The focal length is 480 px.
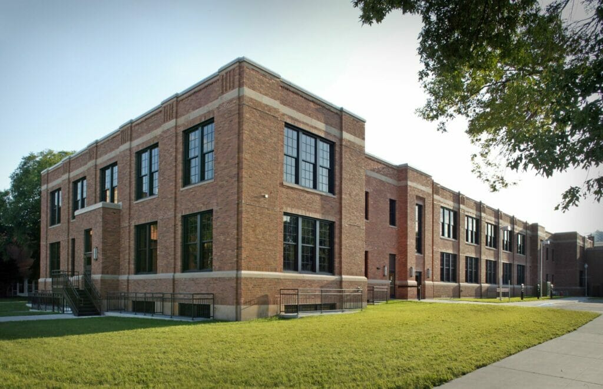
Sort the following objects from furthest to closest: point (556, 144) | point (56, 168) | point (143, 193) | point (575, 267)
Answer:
1. point (575, 267)
2. point (56, 168)
3. point (143, 193)
4. point (556, 144)

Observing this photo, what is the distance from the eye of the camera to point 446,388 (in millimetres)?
7684

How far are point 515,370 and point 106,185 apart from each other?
1007 inches

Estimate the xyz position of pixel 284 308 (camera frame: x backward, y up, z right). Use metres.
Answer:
(-19.98, -4.77, -0.70)

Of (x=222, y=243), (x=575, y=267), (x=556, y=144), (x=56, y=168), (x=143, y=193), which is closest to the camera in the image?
(x=556, y=144)

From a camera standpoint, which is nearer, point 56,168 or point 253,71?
point 253,71

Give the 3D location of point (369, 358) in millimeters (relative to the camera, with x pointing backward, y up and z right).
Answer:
(-9430, -3238, 1343)

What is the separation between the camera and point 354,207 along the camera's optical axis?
24.1 meters

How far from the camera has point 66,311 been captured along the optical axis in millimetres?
24453

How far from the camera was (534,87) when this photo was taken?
13.2 meters

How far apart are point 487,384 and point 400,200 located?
26.5m

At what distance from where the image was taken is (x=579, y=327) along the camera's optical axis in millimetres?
16594

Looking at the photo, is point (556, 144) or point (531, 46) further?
point (531, 46)

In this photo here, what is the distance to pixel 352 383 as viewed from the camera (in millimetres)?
7586

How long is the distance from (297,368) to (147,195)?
18090 mm

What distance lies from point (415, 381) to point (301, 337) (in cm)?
485

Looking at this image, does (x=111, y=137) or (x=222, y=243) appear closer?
(x=222, y=243)

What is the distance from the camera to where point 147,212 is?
78.5ft

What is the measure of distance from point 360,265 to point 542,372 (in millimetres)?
15127

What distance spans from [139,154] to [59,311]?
9050 mm

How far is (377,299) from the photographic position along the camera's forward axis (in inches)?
1195

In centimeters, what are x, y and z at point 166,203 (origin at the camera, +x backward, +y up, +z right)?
(-2247, -40, -633)

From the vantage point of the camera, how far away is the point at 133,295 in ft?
80.4
